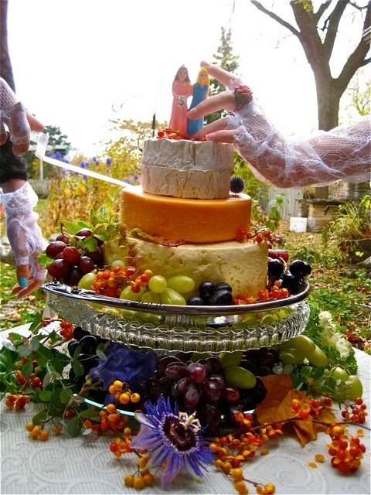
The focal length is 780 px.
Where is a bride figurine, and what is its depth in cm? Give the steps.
Position in the image: (180, 100)
Opposite edges: (180, 133), (183, 65)
Size in the image = √((183 − 180)² + (133 − 65)²) = 68 px
Real size ≈ 7.6 cm
Depth = focal length × real size ÷ size in the image = 780 × 7.6 ÷ 68 = 87.2 cm
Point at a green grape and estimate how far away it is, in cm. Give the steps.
Position in the image: (239, 377)
Opposite edges: (225, 372), (256, 383)
Size in the image = √((256 − 225)² + (383 − 372)²) = 33 px
Real size ≈ 3.2 cm
Depth = focal length × real size ÷ size in the image = 780 × 3.2 ÷ 33 = 75.6 cm
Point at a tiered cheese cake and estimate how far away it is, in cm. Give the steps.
Position in the image: (192, 217)
Opposite edges: (145, 141), (252, 296)
Size in the image = √((252 − 145)² + (296 − 141)²) = 188 px
Real size ≈ 19.8 cm
Depth = focal length × real size ÷ size in the image = 780 × 19.8 ÷ 188 = 82.1 cm
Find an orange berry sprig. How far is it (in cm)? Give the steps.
Position in the image: (345, 449)
Opposite edges: (334, 423), (353, 472)
Size in the image = √((353 − 334)² + (472 − 423)²) = 53 px
Real size ≈ 4.6 cm
Depth = focal length × real size ÷ size in the image = 780 × 4.6 ÷ 53 = 67.7 cm
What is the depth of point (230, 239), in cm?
83.8
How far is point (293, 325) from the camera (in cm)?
77.8
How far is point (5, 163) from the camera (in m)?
0.961
